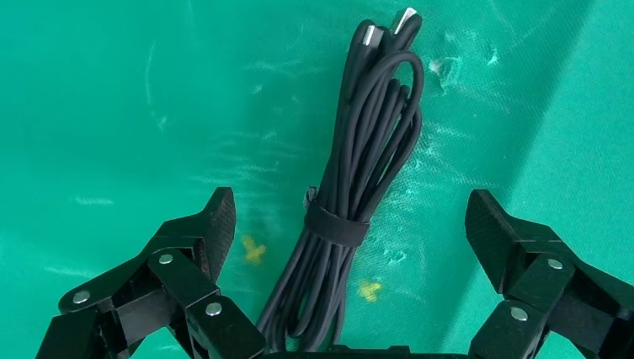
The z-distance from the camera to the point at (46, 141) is 18.7cm.
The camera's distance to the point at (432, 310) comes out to 19.6cm.
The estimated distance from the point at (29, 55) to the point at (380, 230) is 19.0cm.
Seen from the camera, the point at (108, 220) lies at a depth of 19.4cm.
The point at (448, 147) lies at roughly 17.8cm from the camera.
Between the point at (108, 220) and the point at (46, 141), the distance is 4.9cm.
